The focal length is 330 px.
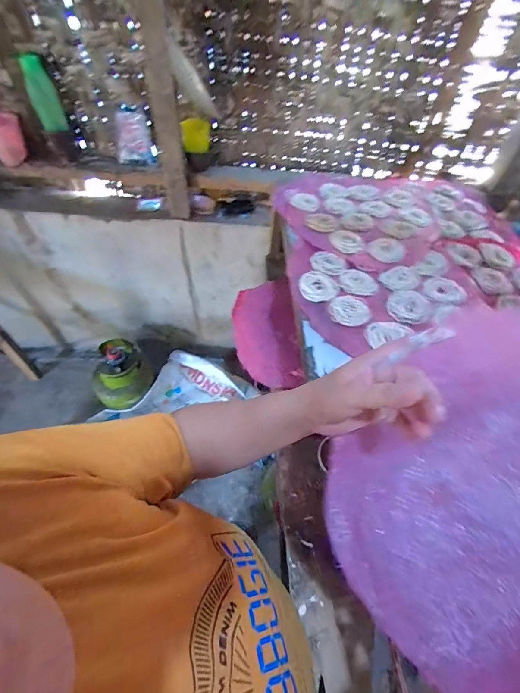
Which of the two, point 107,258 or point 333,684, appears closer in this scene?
point 333,684

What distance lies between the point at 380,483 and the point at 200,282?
3.564 ft

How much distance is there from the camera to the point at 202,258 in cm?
120.9

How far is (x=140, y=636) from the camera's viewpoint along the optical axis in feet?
0.65

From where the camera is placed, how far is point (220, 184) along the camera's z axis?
1.07 metres

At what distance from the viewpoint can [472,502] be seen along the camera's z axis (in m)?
0.32

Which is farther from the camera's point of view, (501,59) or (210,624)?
(501,59)

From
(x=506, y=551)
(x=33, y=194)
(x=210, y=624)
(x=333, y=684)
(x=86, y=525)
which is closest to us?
(x=86, y=525)

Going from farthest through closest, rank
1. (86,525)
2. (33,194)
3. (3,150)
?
1. (33,194)
2. (3,150)
3. (86,525)

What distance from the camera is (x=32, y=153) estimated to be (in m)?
1.00

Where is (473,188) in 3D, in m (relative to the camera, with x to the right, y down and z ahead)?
(0.713, -0.528, 1.101)

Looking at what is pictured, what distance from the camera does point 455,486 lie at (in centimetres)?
32.7

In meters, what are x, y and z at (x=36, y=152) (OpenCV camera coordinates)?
(-0.681, -0.592, 1.005)

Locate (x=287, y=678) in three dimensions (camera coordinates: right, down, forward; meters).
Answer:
(0.021, 0.260, 0.257)

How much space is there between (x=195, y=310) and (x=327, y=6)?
3.294 ft

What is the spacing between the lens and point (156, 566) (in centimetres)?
22.8

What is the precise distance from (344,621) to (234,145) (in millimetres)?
1201

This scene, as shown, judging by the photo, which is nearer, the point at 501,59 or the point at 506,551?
the point at 506,551

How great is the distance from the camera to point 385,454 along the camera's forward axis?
1.182ft

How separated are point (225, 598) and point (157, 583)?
6.8cm

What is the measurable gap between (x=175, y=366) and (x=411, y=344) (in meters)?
1.36

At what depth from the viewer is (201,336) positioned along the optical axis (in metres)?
1.54

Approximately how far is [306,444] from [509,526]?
380 mm
